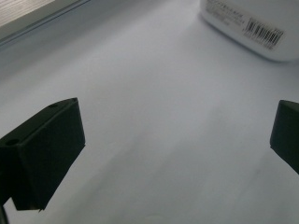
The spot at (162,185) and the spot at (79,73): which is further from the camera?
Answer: The spot at (79,73).
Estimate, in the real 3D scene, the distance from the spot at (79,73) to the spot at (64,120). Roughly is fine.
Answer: About 0.09 metres.
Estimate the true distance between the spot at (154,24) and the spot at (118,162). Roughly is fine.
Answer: About 0.13 metres.
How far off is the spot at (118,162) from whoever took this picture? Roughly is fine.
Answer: About 0.13 metres.
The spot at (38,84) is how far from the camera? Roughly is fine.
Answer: About 0.16 metres.
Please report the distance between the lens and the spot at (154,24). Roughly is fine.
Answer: About 0.19 metres.
